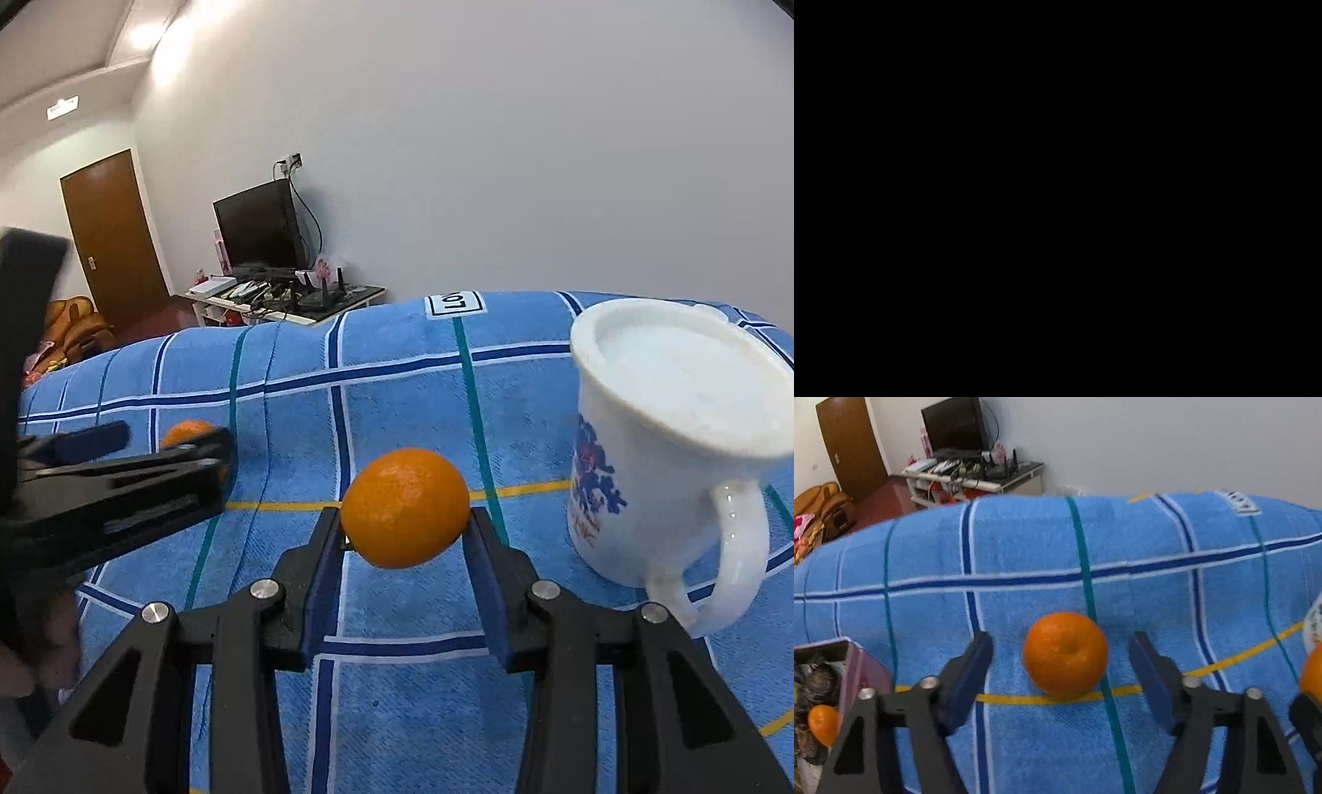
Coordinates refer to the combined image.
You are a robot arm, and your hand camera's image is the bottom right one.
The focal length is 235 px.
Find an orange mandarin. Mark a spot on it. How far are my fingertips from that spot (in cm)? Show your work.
Where the fingertips would meet: pixel (1059, 636), depth ≈ 13.1 cm
Orange mandarin: pixel (1065, 654), depth ≈ 11.8 cm
Ahead = object depth - fingertip depth = 11.8 - 13.1 = -1.3 cm
Right of the fingertips ≈ 0.3 cm
Down from the fingertips ≈ 0.7 cm
Distance = sqrt(ahead^2 + right^2 + down^2) = sqrt((-1.3)^2 + 0.3^2 + 0.7^2) = 1.5 cm
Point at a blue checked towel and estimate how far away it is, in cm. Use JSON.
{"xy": [1029, 550], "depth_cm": 15.8}
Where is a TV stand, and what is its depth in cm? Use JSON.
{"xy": [989, 485], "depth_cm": 114.9}
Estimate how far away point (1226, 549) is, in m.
0.15
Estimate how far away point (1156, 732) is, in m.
0.11
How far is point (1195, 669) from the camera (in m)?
0.13
